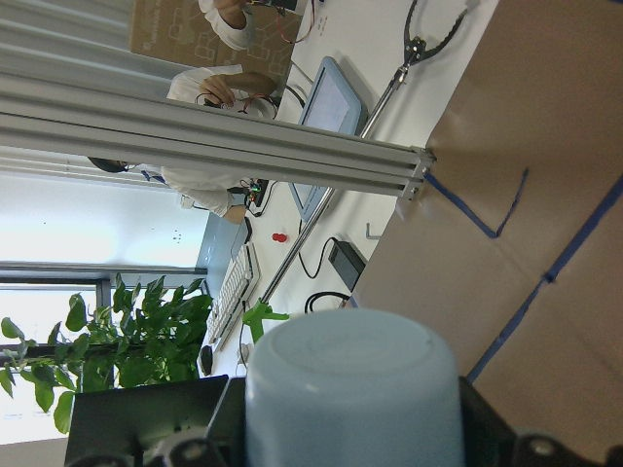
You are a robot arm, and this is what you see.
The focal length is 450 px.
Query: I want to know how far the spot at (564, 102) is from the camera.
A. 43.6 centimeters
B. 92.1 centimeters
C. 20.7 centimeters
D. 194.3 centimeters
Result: A
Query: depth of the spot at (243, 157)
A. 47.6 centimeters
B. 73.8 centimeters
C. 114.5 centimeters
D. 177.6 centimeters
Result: A
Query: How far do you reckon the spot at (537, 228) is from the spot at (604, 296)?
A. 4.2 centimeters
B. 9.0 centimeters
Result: B
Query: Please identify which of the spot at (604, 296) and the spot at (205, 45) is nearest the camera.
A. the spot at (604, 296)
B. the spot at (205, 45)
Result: A
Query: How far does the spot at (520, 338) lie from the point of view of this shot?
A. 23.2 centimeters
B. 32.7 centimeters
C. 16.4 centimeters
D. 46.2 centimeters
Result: D
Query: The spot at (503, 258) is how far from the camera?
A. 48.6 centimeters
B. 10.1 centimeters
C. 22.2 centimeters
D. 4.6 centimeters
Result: A
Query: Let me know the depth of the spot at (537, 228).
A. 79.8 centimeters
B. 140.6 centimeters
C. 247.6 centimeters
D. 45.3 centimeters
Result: D
